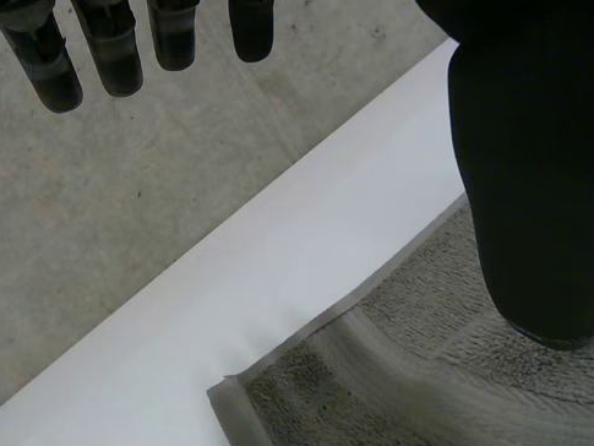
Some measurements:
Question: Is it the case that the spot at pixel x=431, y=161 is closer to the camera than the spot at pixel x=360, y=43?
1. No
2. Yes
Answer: 2.

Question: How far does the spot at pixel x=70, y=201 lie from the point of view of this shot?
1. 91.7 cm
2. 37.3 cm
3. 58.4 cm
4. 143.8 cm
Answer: 3.

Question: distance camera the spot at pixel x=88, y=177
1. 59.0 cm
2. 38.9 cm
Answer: 1.

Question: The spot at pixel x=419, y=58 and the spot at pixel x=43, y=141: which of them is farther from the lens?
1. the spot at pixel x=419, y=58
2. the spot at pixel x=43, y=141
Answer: 1.

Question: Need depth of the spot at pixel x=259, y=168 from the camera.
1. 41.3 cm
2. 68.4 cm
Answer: 2.

